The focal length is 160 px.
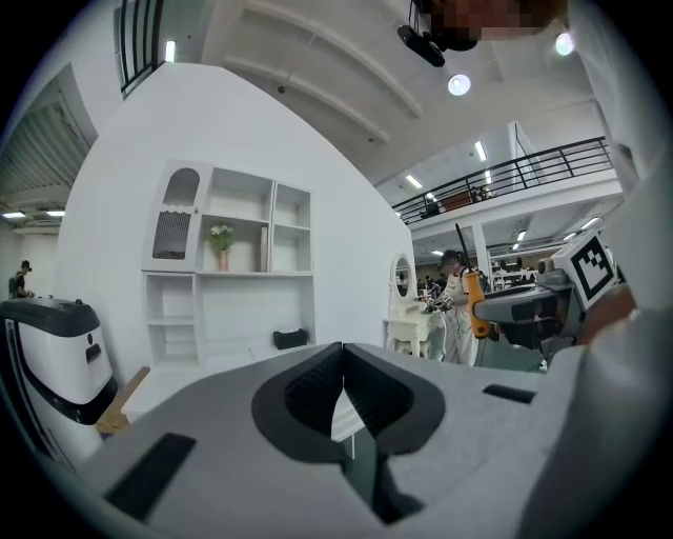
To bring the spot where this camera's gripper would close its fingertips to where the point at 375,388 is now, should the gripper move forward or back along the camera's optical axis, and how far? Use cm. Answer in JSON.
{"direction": "back", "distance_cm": 3.7}

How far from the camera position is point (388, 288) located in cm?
191.3

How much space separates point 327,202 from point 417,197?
4154mm

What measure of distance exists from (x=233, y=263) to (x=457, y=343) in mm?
2207

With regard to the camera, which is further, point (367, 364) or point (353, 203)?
point (353, 203)

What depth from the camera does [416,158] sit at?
381.0 cm

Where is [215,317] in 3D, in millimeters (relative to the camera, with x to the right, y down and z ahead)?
(-796, 324, 847)

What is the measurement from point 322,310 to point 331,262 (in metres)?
0.422

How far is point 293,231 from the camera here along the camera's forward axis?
1071 mm

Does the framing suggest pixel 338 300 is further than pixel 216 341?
Yes

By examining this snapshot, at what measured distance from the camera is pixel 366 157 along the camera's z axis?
4.615 meters

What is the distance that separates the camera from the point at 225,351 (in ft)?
2.732

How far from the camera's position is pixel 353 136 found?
3.954 metres

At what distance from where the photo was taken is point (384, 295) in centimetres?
184.9

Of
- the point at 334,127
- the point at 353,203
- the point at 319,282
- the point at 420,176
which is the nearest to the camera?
the point at 319,282

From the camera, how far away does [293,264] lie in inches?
48.28

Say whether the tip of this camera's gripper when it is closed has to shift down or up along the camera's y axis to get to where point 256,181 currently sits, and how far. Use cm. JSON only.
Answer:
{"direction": "up", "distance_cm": 63.5}

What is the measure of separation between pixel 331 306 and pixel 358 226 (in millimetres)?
899

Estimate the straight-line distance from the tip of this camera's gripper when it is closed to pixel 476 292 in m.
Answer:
0.192

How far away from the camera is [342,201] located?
1603 millimetres

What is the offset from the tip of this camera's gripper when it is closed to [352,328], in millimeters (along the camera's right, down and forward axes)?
(126, 544, 1362)

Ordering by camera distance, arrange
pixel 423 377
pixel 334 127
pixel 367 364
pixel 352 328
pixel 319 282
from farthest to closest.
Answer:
pixel 334 127
pixel 352 328
pixel 319 282
pixel 367 364
pixel 423 377

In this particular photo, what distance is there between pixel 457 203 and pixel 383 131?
10.118 feet

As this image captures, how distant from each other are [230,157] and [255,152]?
215 millimetres

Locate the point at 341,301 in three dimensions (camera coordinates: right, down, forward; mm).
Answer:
(21, 314, 1425)

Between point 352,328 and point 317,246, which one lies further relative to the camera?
point 352,328

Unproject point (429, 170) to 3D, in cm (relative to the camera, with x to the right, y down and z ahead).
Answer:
(285.6, -306.7, 415.6)
